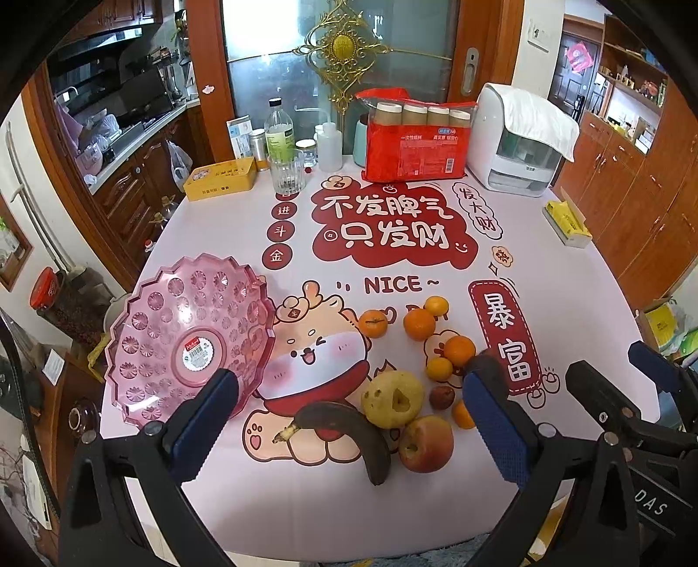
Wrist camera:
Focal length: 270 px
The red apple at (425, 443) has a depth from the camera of 235 millimetres.
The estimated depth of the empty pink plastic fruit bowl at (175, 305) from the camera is 368 millimetres.
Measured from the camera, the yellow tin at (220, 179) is 555 millimetres away.
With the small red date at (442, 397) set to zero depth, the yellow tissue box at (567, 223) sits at 189 millimetres.
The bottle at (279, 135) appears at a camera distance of 555 millimetres.
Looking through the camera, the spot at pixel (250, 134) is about 568 millimetres away.
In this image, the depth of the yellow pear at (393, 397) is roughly 276 millimetres.
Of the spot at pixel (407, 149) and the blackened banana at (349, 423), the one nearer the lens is the blackened banana at (349, 423).
